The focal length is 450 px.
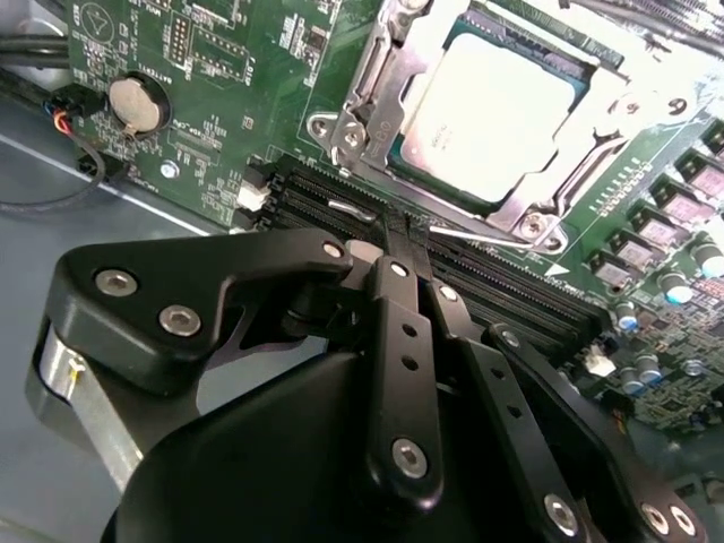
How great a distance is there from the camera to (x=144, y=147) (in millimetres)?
181

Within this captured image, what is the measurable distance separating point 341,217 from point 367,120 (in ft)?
0.131

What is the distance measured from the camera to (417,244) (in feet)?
0.481

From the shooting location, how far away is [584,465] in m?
0.091

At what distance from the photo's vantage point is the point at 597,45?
12.2cm

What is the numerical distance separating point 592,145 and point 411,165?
0.182ft

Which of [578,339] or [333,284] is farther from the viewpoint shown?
[578,339]

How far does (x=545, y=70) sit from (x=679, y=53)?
3.4 centimetres

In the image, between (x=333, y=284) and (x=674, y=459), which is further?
(x=674, y=459)

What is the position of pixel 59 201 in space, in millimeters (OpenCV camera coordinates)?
(-113, -25, 167)

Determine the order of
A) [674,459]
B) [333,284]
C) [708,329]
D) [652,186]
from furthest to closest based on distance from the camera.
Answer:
[674,459] → [708,329] → [652,186] → [333,284]

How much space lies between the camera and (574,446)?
0.308ft

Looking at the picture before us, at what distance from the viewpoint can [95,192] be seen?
18.4 centimetres

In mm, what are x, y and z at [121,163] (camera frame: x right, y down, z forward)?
(-100, -44, 187)

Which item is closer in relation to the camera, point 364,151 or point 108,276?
point 108,276

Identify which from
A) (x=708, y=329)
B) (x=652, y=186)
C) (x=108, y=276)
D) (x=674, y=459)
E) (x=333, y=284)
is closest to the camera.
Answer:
(x=108, y=276)

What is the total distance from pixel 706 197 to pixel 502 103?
7.1cm

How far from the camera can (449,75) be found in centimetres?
13.0

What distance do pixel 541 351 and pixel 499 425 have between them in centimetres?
12.7

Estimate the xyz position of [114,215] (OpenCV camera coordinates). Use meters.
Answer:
(-0.099, -0.022, 0.181)

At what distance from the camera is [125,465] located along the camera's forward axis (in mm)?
64

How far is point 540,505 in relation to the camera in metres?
0.064

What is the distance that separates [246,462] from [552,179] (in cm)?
12.6
